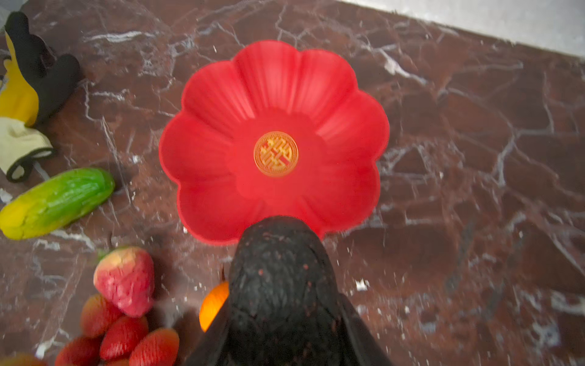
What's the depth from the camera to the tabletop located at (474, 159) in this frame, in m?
Somewhere near 0.268 metres.

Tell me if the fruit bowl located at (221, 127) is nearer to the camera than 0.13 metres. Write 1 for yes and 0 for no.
0

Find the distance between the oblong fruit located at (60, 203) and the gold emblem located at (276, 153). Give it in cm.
It's about 25.8 centimetres.

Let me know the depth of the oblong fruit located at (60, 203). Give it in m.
0.238 metres, roughly.

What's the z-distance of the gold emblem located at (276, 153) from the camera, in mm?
Looks like 279 millimetres.

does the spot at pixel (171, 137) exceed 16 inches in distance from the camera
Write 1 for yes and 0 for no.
0

